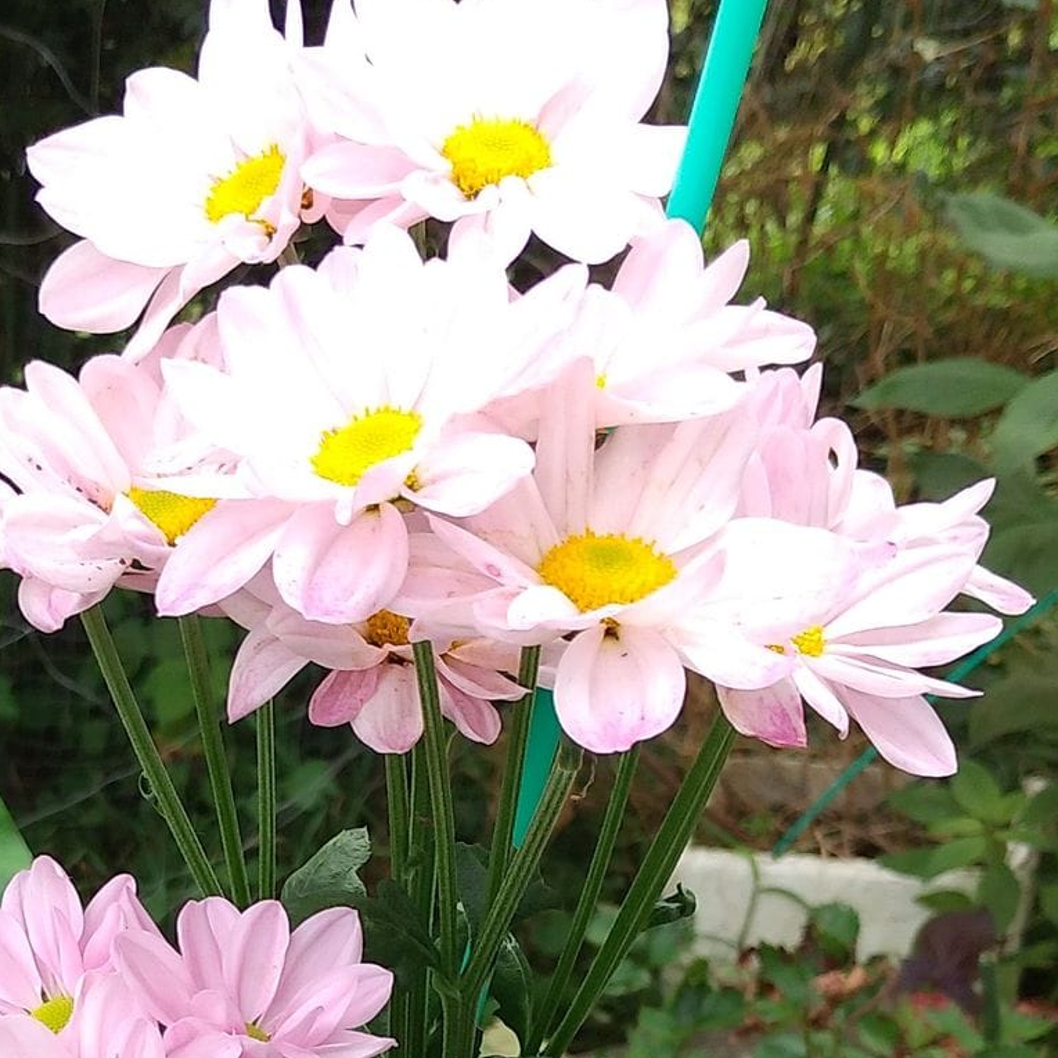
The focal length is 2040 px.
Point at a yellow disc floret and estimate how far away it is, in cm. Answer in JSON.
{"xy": [605, 569], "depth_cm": 28.6}
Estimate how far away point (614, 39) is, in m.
0.319
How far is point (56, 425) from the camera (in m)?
0.313
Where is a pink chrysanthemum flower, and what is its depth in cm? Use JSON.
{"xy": [640, 571], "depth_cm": 28.5}
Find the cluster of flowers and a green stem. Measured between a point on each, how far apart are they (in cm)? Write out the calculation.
Cluster of flowers: pixel (452, 393), depth: about 27.8 cm
Green stem: pixel (650, 878), depth: about 33.3 cm
Difference in the image plane: about 8.0 cm
Depth difference = 33.3 - 27.8 = 5.5 cm
Total distance = sqrt(difference in the image plane^2 + depth difference^2) = sqrt(8.0^2 + 5.5^2) = 9.7 cm
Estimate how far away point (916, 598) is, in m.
0.295
